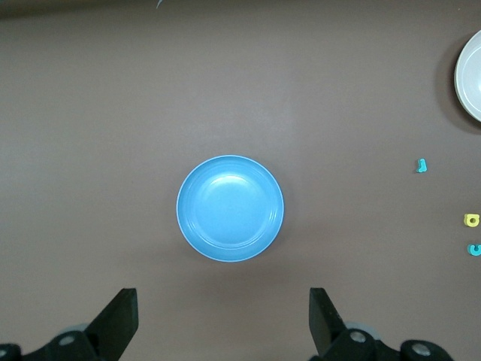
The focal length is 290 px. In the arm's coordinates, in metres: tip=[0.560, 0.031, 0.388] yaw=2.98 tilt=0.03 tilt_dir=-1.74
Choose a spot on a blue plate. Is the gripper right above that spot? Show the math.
Blue plate: pixel (229, 199)
Going straight down, the gripper lands at: (237, 204)
Gap right in the picture ≈ -0.016 m
Gap up in the picture ≈ 0.009 m
Picture right, in the arm's axes = (cos(yaw), sin(yaw)) = (cos(2.98), sin(2.98)) = (-0.987, 0.161)
Picture up, in the arm's axes = (-sin(yaw), cos(yaw)) = (-0.161, -0.987)
Move = gap right × picture right + gap up × picture up = -0.016 × (-0.987, 0.161) + 0.009 × (-0.161, -0.987) = (0.014, -0.011) m
Goal = tip + move = (0.560, 0.031) + (0.014, -0.011) = (0.574, 0.020) m
Length of the move = √(0.014² + (-0.011)²) = 0.018 m
Lined up (within 0.02 m)? 0.018 < 0.02, so yes
